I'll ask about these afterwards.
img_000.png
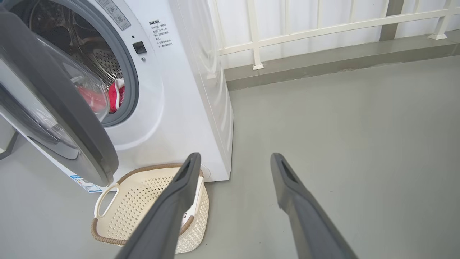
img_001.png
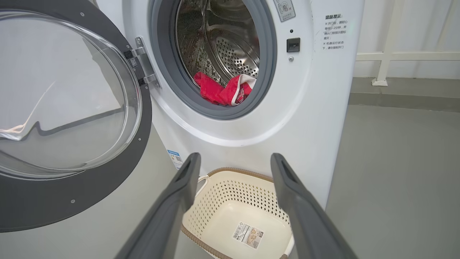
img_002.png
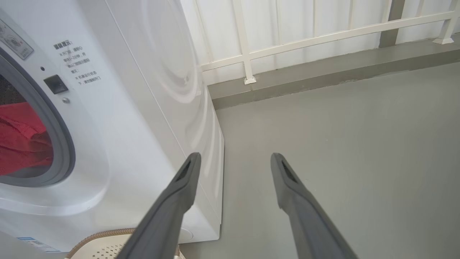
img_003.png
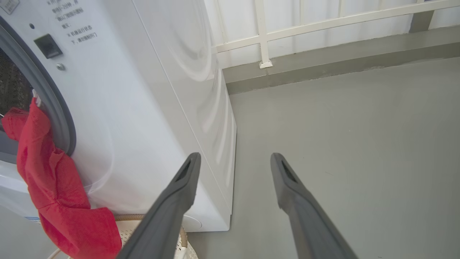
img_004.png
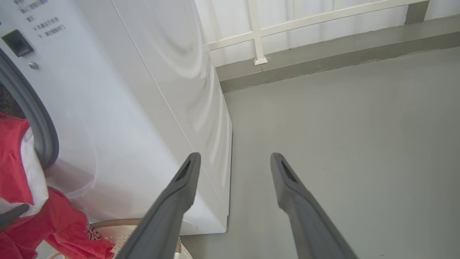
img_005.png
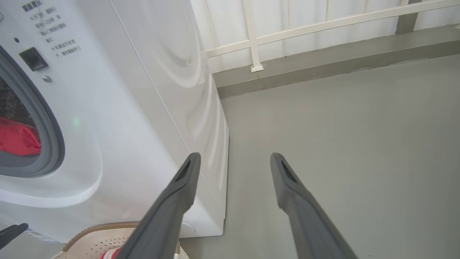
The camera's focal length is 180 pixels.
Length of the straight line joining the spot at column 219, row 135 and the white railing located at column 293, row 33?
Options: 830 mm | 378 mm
830 mm
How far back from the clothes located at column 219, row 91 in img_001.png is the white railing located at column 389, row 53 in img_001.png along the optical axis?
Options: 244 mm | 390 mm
390 mm
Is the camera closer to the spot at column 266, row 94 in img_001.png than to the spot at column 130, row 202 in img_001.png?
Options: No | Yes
Yes
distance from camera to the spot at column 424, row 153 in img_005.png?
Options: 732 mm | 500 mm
500 mm
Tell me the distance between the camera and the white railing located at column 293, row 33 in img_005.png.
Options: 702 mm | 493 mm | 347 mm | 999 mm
999 mm
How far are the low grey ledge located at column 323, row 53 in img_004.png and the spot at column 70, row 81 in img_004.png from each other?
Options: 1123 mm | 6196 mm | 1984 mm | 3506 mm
1123 mm
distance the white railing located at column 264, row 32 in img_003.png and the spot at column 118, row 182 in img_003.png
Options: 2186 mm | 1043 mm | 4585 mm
1043 mm
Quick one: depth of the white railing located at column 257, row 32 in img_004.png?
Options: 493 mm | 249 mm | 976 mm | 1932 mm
976 mm
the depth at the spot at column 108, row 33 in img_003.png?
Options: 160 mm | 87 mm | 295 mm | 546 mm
160 mm
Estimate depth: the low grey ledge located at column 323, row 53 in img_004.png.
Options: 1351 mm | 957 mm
957 mm
